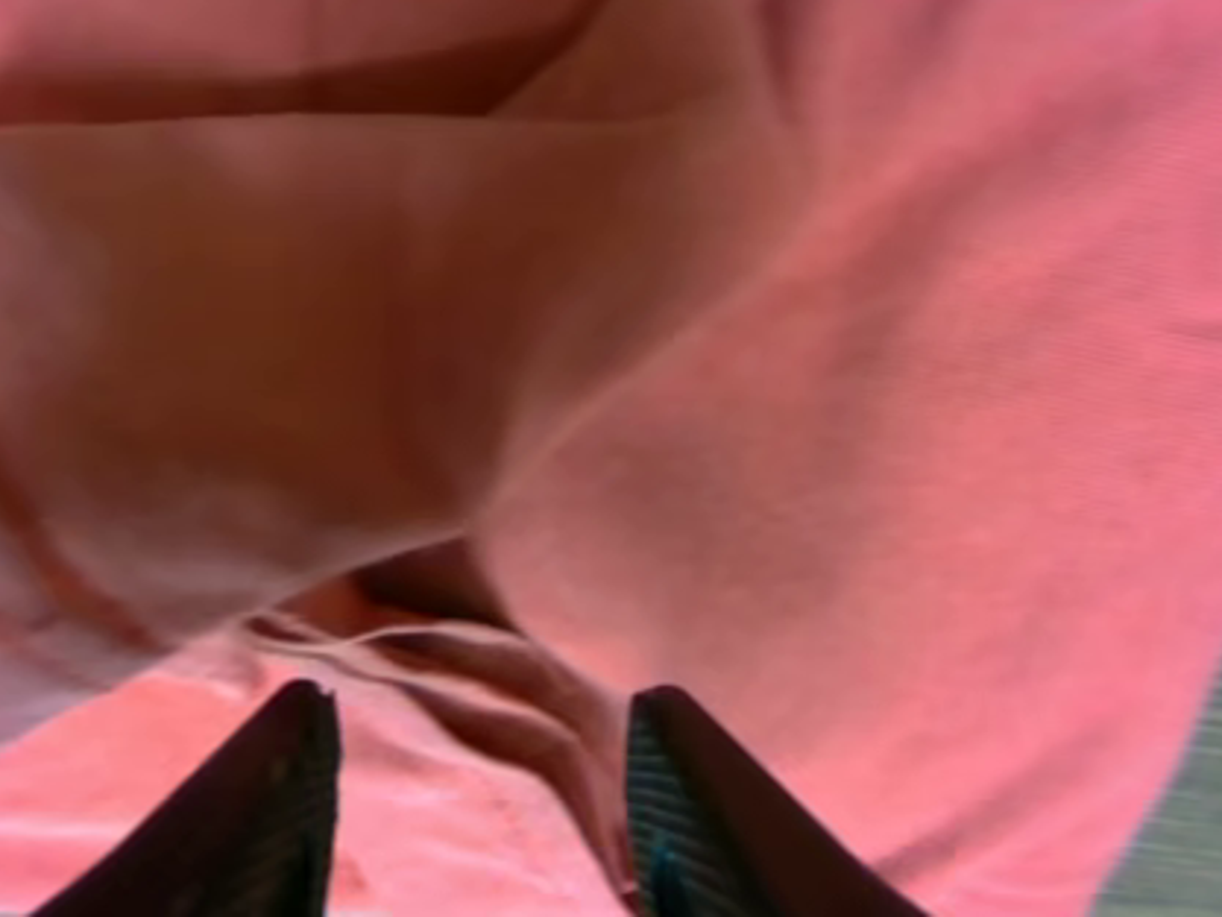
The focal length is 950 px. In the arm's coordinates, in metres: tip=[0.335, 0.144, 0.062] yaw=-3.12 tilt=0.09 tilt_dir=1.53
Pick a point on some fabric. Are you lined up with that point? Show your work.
Fabric: at (502, 291)
Going straight down, the gripper lands at: (482, 393)
Offset right in the picture ≈ 0.002 m
Offset up in the picture ≈ 0.023 m
Picture right, in the arm's axes = (cos(yaw), sin(yaw)) = (cos(-3.12), sin(-3.12)) = (-1.000, -0.022)
Picture up, in the arm's axes = (-sin(yaw), cos(yaw)) = (0.022, -1.000)
Move = offset right · picture right + offset up · picture up = 0.002 · (-1.000, -0.022) + 0.023 · (0.022, -1.000) = (-0.001, -0.023) m
New position = tip + move = (0.335, 0.144) + (-0.001, -0.023) = (0.334, 0.121) m
Length of the move = √((-0.001)² + (-0.023)²) = 0.023 m
Lined up (within 0.02 m)? 0.023 ≥ 0.02, so no
